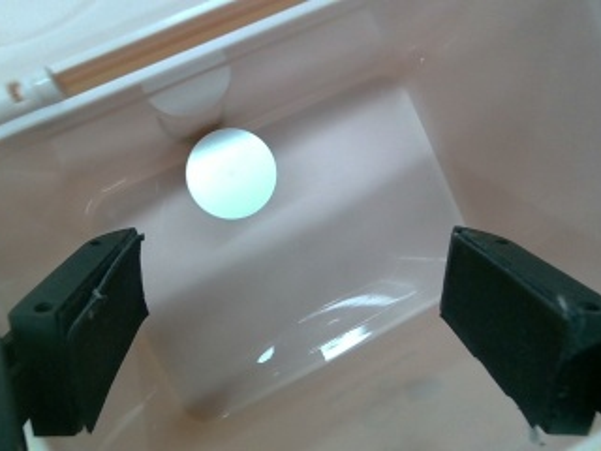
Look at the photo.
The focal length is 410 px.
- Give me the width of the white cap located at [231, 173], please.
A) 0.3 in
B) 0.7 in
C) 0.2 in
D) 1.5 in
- D
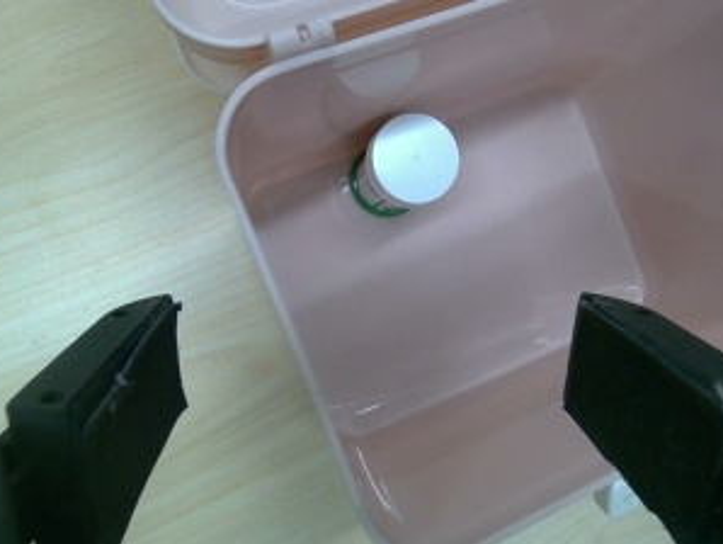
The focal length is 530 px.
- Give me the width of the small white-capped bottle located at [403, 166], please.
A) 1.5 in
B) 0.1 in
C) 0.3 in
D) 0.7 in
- A
